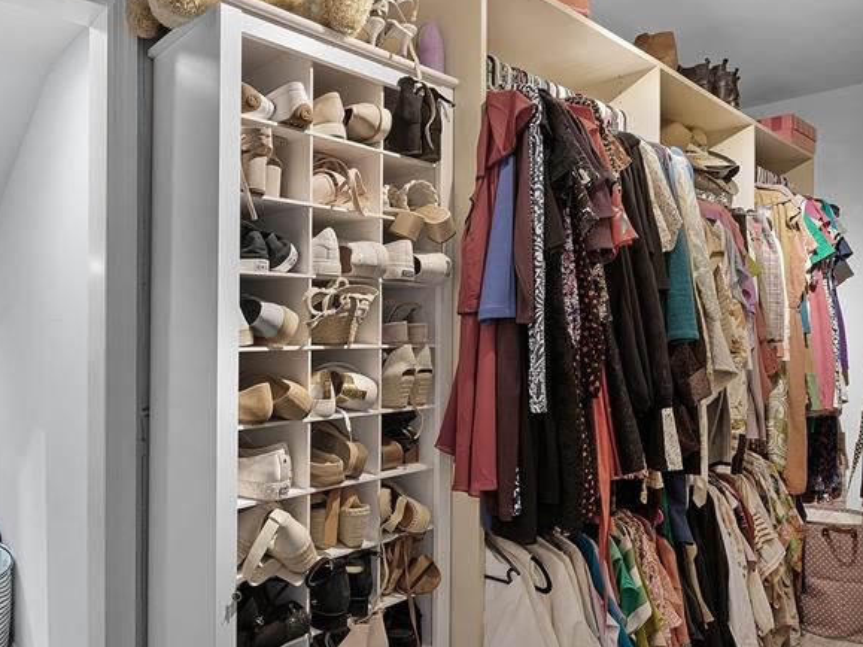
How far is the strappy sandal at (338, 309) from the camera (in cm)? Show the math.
Opposite edges: (305, 303), (378, 303)
Actual size ≈ 15.7 cm
Size in pixels = 378 - 305 = 73 px
Focal length ≈ 670 px
Depth = focal length × actual size / size in pixels = 670 × 15.7 / 73 = 144.1 cm
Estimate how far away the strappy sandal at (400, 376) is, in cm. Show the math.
Opposite edges: (401, 345), (401, 408)
Actual size ≈ 14.6 cm
Size in pixels = 408 - 345 = 63 px
Depth = focal length × actual size / size in pixels = 670 × 14.6 / 63 = 155.3 cm
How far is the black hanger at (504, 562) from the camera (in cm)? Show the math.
Opposite edges: (484, 536), (515, 580)
Actual size ≈ 13.6 cm
Size in pixels = √((515 - 484)² + (580 - 536)²) = 54 px
Depth = focal length × actual size / size in pixels = 670 × 13.6 / 54 = 168.7 cm
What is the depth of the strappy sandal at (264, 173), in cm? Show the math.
Opposite edges: (253, 126), (257, 219)
Actual size ≈ 18.2 cm
Size in pixels = √((257 - 253)² + (219 - 126)²) = 93 px
Depth = focal length × actual size / size in pixels = 670 × 18.2 / 93 = 131.1 cm
